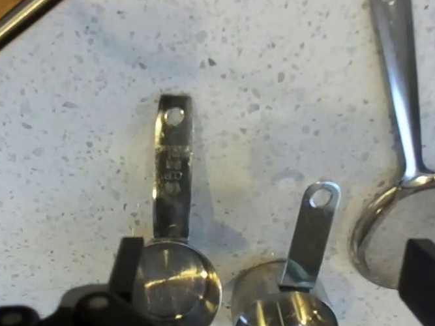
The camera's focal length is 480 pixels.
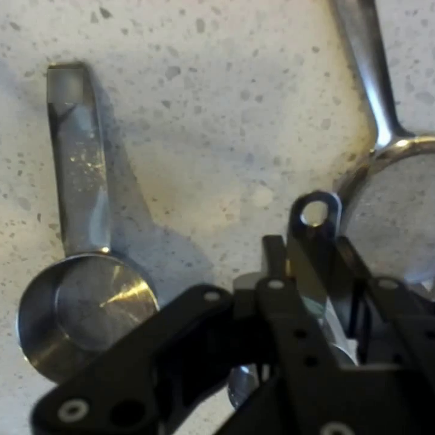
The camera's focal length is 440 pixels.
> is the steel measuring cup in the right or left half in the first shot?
Right
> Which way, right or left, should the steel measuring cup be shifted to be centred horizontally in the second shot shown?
Right
